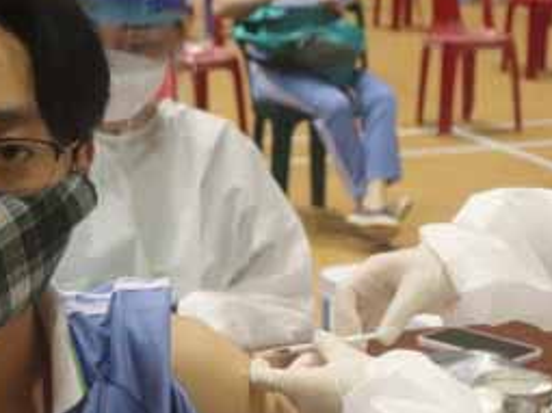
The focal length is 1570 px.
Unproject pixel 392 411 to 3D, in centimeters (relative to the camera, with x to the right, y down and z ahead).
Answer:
(10, 17, 131)

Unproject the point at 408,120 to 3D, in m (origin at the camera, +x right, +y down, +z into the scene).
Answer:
(0.62, -0.40, 7.32)

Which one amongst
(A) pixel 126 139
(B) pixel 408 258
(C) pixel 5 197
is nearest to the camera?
(C) pixel 5 197

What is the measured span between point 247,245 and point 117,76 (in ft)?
1.20

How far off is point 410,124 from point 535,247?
5487mm

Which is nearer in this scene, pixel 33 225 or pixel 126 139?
pixel 33 225

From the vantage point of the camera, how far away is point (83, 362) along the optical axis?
4.42 feet

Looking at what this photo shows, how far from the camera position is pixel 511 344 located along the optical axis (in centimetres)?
217

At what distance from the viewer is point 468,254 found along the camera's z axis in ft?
5.73

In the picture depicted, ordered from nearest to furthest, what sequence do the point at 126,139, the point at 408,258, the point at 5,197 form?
the point at 5,197, the point at 408,258, the point at 126,139

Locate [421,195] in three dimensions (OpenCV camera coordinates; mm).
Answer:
(547, -41, 5908)

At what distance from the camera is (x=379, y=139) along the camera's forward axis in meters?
5.27

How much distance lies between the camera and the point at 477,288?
1.71 metres

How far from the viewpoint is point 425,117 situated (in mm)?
7343

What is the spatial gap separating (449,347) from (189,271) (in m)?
0.73

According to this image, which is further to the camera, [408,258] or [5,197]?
[408,258]

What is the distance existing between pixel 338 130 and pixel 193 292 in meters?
2.72

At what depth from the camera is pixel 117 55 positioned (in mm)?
2684

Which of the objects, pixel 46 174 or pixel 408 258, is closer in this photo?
pixel 46 174

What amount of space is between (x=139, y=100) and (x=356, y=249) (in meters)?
2.60

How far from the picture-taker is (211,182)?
2752 millimetres

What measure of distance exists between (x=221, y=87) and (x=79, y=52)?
260 inches

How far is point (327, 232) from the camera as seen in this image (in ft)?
17.9
